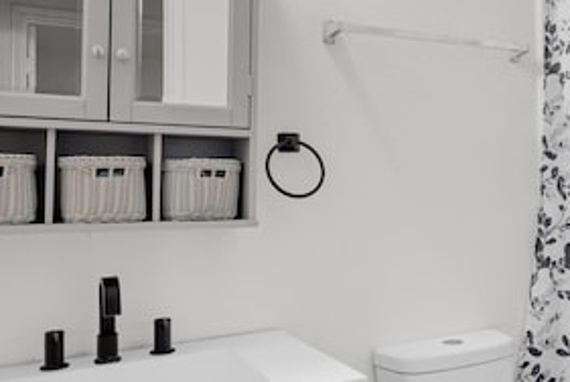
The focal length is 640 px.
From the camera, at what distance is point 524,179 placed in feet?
6.51

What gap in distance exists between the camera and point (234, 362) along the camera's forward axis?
4.91 feet

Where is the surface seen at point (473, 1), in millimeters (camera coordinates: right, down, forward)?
(589, -591, 1933)

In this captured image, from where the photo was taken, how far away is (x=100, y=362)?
57.6 inches

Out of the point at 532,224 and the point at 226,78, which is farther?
the point at 532,224

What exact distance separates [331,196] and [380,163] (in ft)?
0.58

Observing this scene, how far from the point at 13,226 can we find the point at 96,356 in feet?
1.09

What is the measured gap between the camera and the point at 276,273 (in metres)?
1.70

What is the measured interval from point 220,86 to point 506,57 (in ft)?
3.21

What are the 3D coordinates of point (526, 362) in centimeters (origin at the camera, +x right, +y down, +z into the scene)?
(77, 55, 195)

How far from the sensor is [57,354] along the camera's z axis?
1446mm

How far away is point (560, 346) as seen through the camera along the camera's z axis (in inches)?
73.2

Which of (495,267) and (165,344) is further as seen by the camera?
(495,267)

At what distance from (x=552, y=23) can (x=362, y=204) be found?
0.87 meters

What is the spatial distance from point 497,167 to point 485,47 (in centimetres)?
37

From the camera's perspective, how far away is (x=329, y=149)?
1755 millimetres

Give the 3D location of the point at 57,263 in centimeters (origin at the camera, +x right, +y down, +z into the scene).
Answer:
(-48, 16, 154)

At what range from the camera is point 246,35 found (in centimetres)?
151

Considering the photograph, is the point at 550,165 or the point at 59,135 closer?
the point at 59,135

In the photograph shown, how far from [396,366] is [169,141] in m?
0.82

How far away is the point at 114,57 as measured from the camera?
56.0 inches
